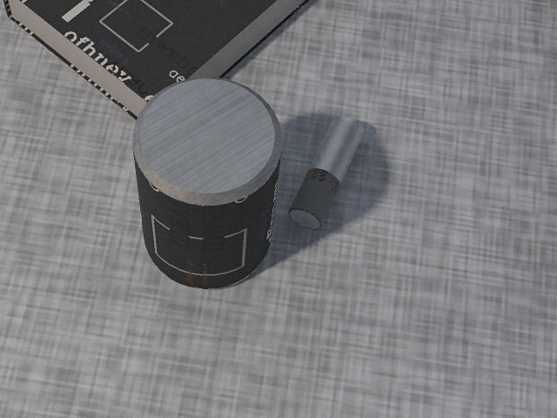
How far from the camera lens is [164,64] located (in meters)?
0.63

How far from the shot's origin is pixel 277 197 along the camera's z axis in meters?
0.63

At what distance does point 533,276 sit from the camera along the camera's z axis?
24.19 inches

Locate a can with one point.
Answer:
[207,180]

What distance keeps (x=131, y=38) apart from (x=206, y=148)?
0.15 m

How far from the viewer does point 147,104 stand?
526 mm

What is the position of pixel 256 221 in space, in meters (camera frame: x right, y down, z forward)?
(-0.011, 0.007, 0.542)

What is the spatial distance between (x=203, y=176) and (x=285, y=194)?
0.13 metres

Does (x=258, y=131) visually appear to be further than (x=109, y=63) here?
No

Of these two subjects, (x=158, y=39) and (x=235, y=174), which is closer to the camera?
(x=235, y=174)

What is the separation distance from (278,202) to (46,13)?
182mm

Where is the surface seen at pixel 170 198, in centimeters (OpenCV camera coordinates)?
(-5.2, -0.5, 50.7)

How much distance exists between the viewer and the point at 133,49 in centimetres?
63.2

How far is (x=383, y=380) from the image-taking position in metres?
0.58

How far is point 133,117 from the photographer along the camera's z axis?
2.125ft

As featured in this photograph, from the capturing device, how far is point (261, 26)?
66.8cm

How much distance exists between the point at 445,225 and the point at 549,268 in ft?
0.21

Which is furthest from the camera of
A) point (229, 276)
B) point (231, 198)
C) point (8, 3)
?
point (8, 3)
